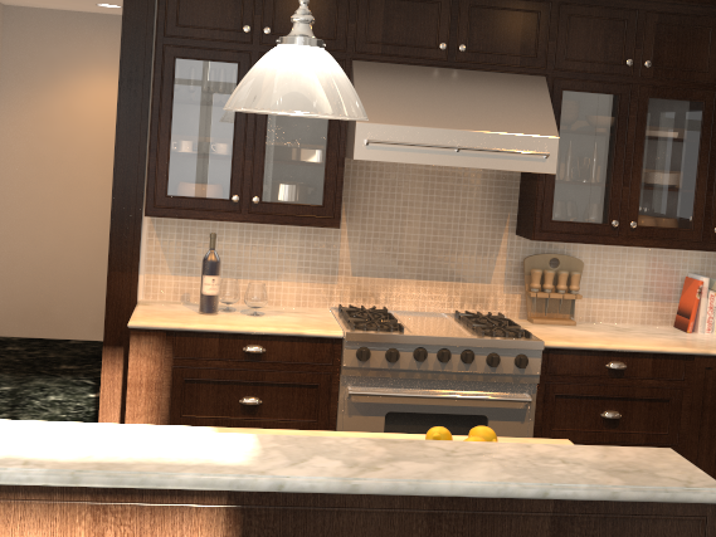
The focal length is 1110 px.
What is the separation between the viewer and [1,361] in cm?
798

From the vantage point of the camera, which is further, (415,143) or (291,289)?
(291,289)

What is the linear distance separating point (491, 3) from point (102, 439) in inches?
135

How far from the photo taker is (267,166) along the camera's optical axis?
5.15 meters

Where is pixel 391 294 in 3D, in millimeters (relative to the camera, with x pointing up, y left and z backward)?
(-131, -171, -5594)

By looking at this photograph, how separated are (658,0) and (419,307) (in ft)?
6.25

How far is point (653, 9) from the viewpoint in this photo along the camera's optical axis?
5272mm

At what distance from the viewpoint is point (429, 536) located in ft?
7.51

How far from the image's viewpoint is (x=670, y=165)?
539cm

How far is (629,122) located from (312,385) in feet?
6.50

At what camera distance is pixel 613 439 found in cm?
519

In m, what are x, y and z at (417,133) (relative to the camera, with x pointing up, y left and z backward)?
(0.60, -0.26, -4.91)

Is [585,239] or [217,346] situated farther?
[585,239]

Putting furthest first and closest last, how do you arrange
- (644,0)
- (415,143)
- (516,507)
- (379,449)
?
(644,0)
(415,143)
(379,449)
(516,507)

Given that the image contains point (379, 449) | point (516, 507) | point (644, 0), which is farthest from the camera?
point (644, 0)

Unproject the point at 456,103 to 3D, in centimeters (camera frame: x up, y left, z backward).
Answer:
(75, -45, -503)

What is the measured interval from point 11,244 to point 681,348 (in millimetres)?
5582

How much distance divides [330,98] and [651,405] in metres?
3.39

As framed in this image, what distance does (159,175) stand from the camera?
508 centimetres

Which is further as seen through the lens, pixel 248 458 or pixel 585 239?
pixel 585 239

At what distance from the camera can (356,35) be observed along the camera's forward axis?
511 centimetres

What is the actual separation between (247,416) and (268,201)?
988 millimetres

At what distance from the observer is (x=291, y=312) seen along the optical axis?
5365 millimetres
